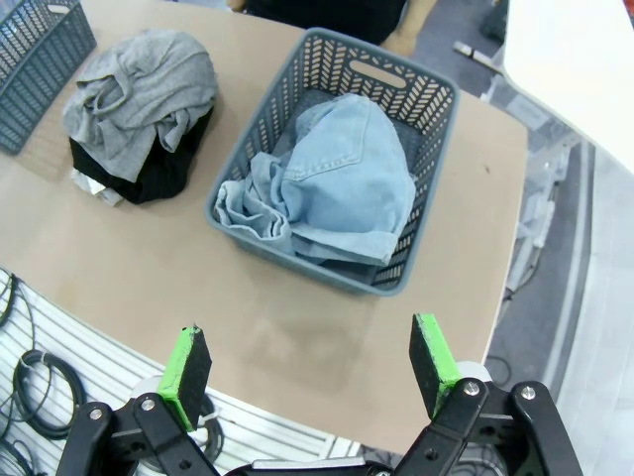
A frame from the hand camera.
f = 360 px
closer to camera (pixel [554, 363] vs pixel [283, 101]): pixel [283, 101]
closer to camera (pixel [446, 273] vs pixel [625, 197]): pixel [446, 273]
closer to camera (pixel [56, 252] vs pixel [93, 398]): pixel [56, 252]
